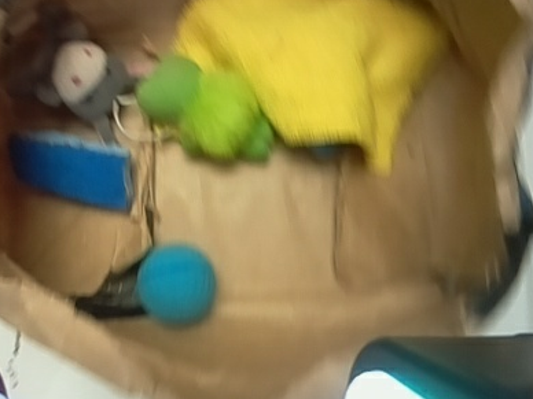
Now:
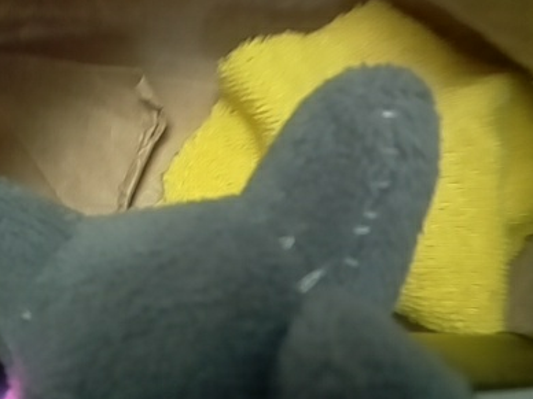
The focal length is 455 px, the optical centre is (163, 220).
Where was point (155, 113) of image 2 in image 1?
[155, 59]
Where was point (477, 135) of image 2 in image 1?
[359, 21]
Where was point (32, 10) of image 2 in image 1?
[59, 9]
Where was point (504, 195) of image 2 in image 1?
[387, 56]
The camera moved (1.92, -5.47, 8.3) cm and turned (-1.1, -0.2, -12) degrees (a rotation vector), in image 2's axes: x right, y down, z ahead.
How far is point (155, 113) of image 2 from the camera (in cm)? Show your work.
Match in image 1: (155, 59)
Lens distortion: small
With the camera's turn undone = (155, 59) rotated by (1.1, 0.2, 12) degrees = (191, 51)
Parallax in y = 51 − 113 = -62 px
Pixels from centre = 51 − 220 = -169 px
Depth = (focal length × move down − pixels from centre × move ahead) ÷ parallax = (455 × (-5.47) − (-169) × 8.3) ÷ (-62) = (-2488.85 − (-1402.7)) ÷ (-62) = -1086.15 ÷ (-62) = 17.5 cm
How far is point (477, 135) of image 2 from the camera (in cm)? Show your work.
Match in image 1: (359, 21)
Lens distortion: too large to triangulate
Depth ≈ 13.9 cm
